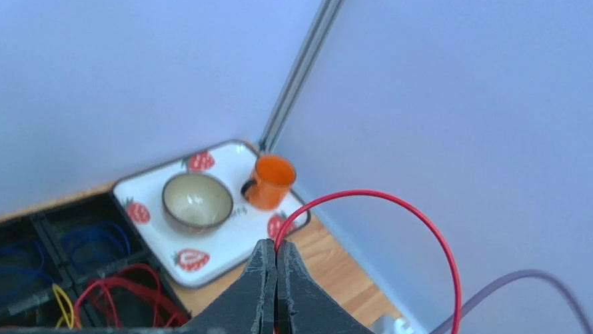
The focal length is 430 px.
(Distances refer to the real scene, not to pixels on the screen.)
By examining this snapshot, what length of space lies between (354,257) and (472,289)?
248 millimetres

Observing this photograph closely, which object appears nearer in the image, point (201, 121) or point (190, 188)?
point (190, 188)

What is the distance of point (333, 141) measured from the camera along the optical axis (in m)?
0.942

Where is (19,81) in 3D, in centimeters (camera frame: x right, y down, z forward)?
(-35.4, -10.9, 54.4)

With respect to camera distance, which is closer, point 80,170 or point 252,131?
point 80,170

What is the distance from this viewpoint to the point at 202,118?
2.828 ft

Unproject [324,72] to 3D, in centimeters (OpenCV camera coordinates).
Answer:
(5.6, -19.5, 91.6)

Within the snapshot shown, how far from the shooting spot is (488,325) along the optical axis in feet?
2.559

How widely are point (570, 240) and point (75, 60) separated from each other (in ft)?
2.474

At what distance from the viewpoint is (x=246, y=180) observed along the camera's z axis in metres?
0.943

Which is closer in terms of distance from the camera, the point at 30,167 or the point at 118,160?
the point at 30,167

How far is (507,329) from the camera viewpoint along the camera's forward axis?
0.757 metres

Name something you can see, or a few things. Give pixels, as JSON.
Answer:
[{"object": "thin red cable", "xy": [368, 192]}]

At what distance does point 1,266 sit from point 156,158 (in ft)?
1.088

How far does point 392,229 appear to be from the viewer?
0.873 metres

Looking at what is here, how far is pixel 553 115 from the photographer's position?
632 mm

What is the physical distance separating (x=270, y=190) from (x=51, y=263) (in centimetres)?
40.3

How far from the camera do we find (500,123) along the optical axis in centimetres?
68.7
